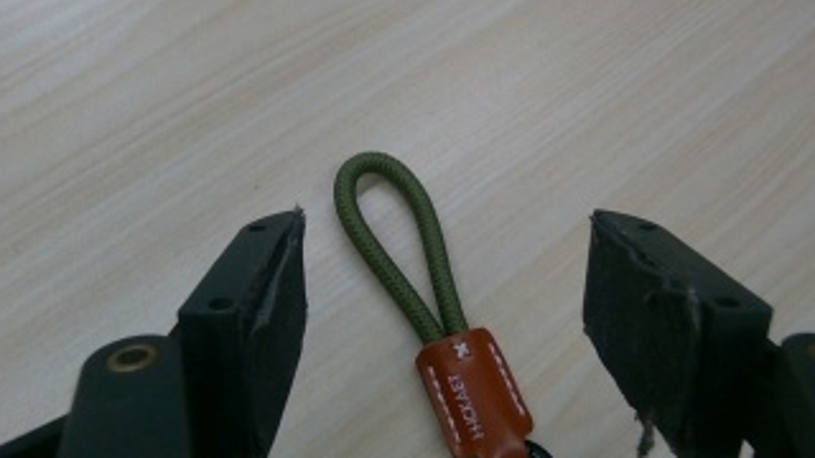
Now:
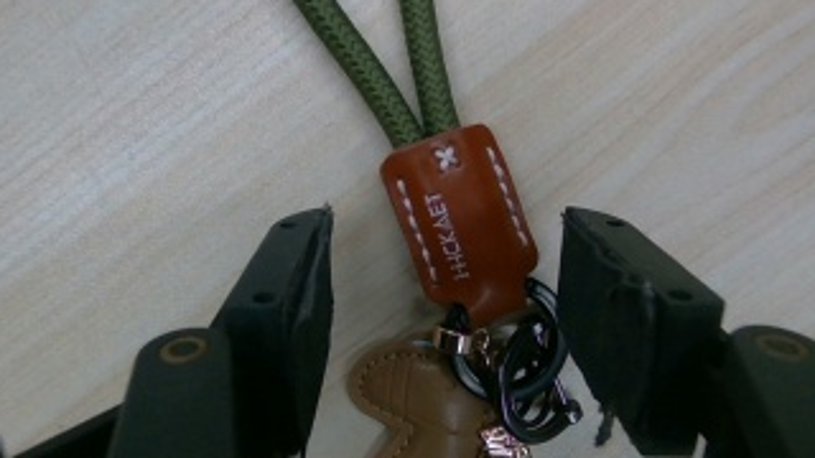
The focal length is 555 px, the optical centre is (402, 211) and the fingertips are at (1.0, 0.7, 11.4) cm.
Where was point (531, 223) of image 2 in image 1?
[525, 398]
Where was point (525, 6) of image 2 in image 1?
[506, 252]
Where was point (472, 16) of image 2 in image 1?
[472, 259]
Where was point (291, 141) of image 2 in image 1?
[351, 343]
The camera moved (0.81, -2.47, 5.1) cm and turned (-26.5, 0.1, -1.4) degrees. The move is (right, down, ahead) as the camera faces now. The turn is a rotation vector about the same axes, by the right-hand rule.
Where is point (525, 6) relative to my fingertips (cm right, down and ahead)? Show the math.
Match in image 1: (506, 252)
Lens distortion: small, but the point shifts too little to triangulate reliably
Depth by eye ≈ 12.0 cm
Right of the camera = (x - centre x) · depth / focal length = (525 - 402) · 12.0 / 555 = 2.7 cm
Down from the camera = (y - centre y) · depth / focal length = (6 - 211) · 12.0 / 555 = -4.4 cm
Offset = (right, down, depth) - fingertips = (2.7, -4.4, 12.0) - (1.0, 0.7, 11.4) = (1.7, -5.1, 0.6) cm
Would closing now pinch that exact spot? no
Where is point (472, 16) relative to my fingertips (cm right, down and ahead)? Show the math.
Match in image 1: (472, 259)
Lens distortion: small
Without the rotation = (472, 259) rotated by (26.5, -0.1, 1.4) degrees = (478, -6)
Parallax in y = -6 - 16 = -22 px
Pixels from centre = -6 - 211 = -217 px
Depth = (focal length · move down - pixels from centre · move ahead) / parallax = (555 · (-2.47) - (-217) · 5.1) / (-22) = (-1370.85 - (-1106.7)) / (-22) = -264.15 / (-22) = 12.0 cm
Right of the camera = (x - centre x) · depth / focal length = (472 - 402) · 12.0 / 555 = 1.5 cm
Down from the camera = (y - centre y) · depth / focal length = (16 - 211) · 12.0 / 555 = -4.2 cm
Offset = (right, down, depth) - fingertips = (1.5, -4.2, 12.0) - (1.0, 0.7, 11.4) = (0.5, -4.9, 0.6) cm
Would closing now pinch that exact spot? no
